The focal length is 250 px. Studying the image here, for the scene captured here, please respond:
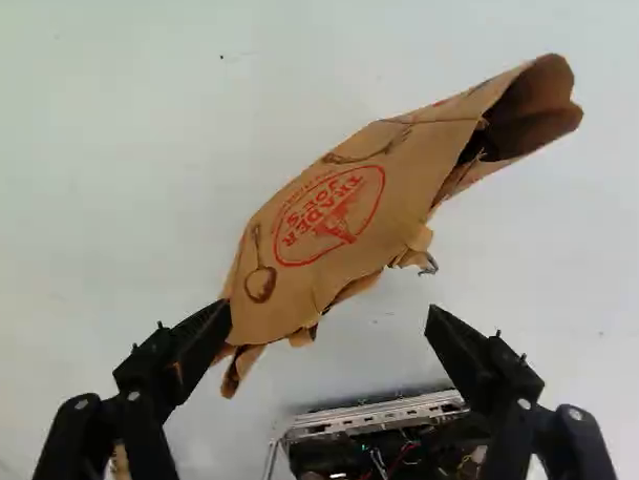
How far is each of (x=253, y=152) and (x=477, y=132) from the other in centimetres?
42.3

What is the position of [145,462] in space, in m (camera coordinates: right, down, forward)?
(-0.058, 0.074, 0.079)

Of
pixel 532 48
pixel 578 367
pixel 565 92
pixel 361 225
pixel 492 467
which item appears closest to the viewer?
pixel 492 467

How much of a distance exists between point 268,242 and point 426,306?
40.2 cm

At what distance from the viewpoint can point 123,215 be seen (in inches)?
22.14

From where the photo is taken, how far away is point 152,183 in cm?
54.1

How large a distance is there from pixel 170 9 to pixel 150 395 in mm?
627

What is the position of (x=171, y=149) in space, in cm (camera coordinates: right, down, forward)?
(-29.7, -18.0, 52.2)

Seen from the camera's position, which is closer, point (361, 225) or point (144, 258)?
point (361, 225)

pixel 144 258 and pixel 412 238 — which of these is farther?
pixel 144 258

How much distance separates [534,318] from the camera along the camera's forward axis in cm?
55.6

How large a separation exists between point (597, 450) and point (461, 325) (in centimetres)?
7.3

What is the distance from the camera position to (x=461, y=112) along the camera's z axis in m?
0.186

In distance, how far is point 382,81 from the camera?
0.468m

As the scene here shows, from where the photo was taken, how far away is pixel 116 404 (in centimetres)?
10.0

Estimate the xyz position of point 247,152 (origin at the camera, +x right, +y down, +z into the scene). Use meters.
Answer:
(-0.144, -0.171, 0.514)

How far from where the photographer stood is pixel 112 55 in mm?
488

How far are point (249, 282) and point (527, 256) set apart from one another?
577mm

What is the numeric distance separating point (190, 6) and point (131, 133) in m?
0.255

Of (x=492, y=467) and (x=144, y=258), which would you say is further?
(x=144, y=258)

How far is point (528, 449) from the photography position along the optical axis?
0.082m

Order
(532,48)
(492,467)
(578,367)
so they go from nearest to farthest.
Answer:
(492,467), (532,48), (578,367)

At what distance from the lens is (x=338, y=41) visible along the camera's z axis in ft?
1.503
